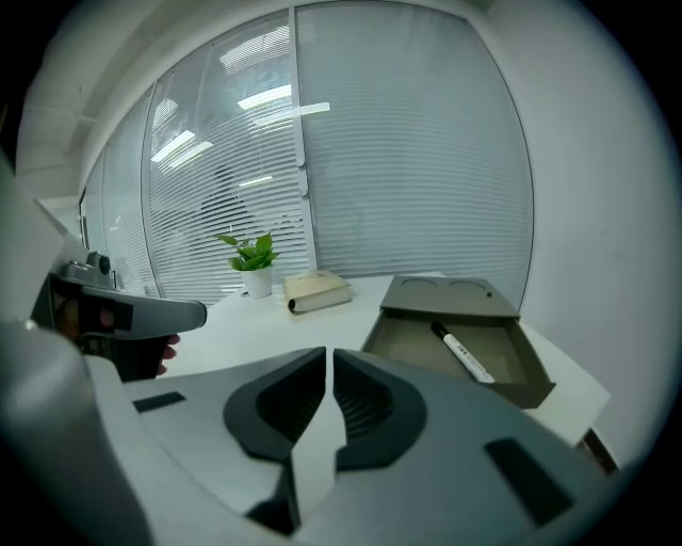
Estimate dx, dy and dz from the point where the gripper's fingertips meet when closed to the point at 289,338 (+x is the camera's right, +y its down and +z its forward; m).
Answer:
(-0.084, 0.071, 0.177)

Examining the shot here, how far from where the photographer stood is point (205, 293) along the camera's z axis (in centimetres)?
68.6

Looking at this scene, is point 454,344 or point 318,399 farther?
point 454,344

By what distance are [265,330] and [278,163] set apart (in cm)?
56.8

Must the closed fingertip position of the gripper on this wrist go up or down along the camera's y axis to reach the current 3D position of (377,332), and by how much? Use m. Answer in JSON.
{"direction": "down", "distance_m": 0.046}

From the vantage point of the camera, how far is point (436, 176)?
49.4 centimetres

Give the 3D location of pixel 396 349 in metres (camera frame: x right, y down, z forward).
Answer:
(0.092, 0.119, 0.227)

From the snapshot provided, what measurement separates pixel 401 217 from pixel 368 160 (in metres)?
0.24

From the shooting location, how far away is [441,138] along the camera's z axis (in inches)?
17.53

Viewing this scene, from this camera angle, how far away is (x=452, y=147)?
17.78 inches

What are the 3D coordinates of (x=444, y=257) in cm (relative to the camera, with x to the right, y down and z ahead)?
(43.1, -6.0, 57.6)

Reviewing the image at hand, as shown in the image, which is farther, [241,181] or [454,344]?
[241,181]

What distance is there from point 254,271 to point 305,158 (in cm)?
42.5

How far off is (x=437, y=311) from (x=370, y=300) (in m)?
0.19

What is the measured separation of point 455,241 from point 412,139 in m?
0.43

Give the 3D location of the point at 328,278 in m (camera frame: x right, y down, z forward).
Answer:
(-0.026, 0.019, 0.467)

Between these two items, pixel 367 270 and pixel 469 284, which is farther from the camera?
pixel 367 270

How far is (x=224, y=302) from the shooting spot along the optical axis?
0.48 meters

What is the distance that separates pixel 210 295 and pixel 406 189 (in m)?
1.00

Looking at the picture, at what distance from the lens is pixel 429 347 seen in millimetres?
217

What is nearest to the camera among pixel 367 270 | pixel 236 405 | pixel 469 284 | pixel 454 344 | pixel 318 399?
pixel 236 405

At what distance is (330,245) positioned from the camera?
1.949 feet

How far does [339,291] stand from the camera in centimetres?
39.8

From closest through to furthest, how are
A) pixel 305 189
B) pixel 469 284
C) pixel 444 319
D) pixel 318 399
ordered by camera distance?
pixel 318 399 < pixel 444 319 < pixel 469 284 < pixel 305 189

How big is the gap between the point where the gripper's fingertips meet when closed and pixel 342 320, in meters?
0.23

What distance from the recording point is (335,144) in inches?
19.27

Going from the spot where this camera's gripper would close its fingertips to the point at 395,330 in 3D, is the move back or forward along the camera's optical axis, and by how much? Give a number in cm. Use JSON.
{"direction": "forward", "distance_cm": 16.4}
